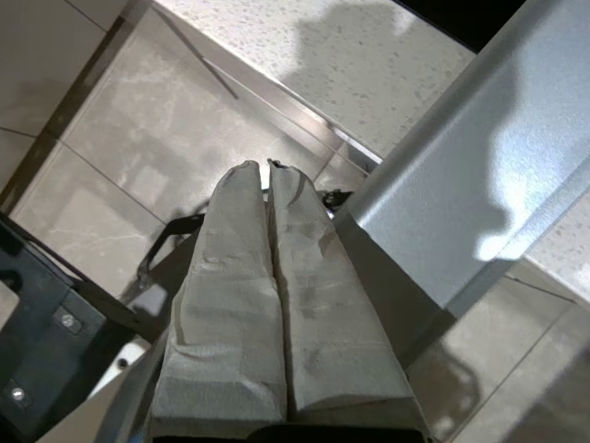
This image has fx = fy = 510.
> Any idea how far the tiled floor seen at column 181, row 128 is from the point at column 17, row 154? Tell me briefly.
roughly 38.0cm
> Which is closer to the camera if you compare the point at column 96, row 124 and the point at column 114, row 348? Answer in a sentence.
The point at column 114, row 348 is the nearer one.
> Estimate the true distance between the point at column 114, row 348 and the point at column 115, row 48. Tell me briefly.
Straight line: 89.3cm.
